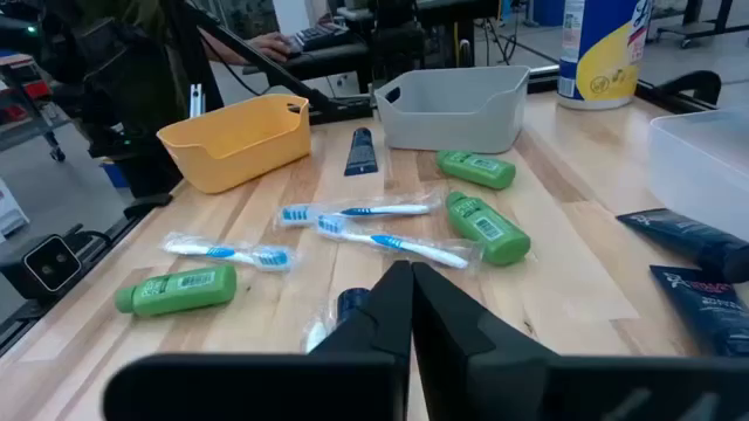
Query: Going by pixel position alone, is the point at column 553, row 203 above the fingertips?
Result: yes
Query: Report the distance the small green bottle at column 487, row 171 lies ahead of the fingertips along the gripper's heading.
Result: 306 mm
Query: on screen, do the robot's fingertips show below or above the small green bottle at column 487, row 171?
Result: below
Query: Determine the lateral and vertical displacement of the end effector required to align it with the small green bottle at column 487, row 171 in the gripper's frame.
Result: right: 109 mm, down: 48 mm
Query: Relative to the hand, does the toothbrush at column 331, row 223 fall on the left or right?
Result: left
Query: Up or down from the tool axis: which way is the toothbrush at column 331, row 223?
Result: down
